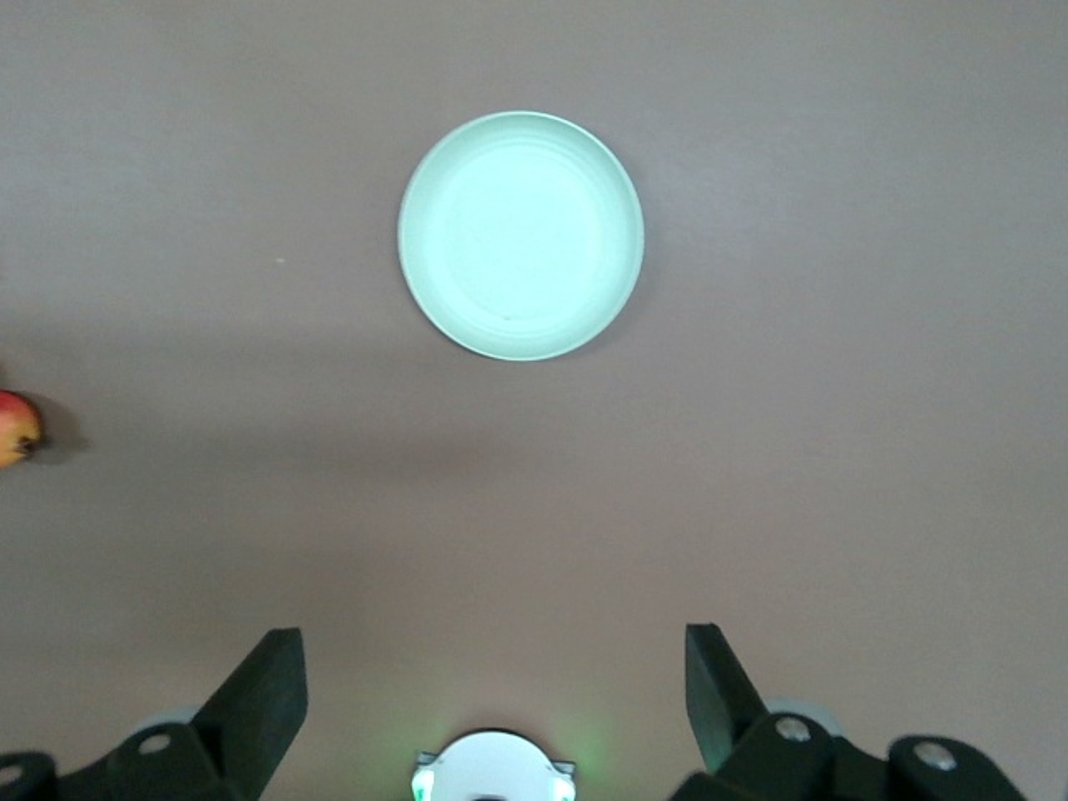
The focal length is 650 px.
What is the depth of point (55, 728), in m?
0.749
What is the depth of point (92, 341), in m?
0.646
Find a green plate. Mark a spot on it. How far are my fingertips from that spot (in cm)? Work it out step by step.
Where the fingertips would meet: at (495, 638), depth ≈ 16.4 cm
Green plate: at (521, 234), depth ≈ 61.6 cm
Ahead = object depth − fingertip depth = 61.6 − 16.4 = 45.2 cm
Right of the fingertips ≈ -0.5 cm
Down from the fingertips ≈ -22.1 cm
Distance = √(ahead² + right² + down²) = √(45.2² + (-0.5)² + (-22.1)²) = 50.3 cm
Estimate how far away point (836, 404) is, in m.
0.655
